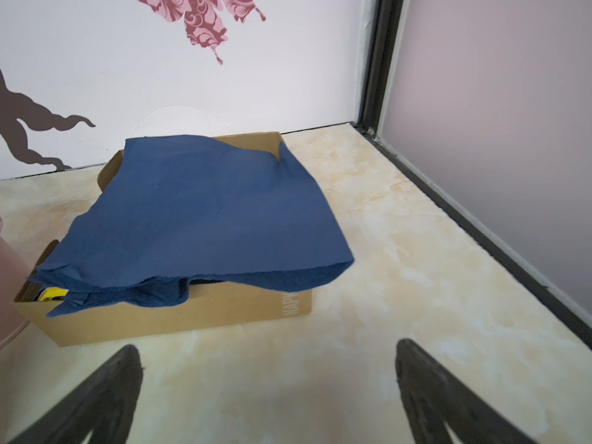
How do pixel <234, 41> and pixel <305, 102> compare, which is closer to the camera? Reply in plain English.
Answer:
Pixel <234, 41> is closer to the camera.
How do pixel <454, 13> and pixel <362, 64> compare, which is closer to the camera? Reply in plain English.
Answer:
Pixel <454, 13> is closer to the camera.
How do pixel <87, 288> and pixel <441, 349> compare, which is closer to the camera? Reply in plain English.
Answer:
Pixel <87, 288> is closer to the camera.
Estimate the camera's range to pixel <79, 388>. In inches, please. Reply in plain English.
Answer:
Somewhere near 2.7 in.
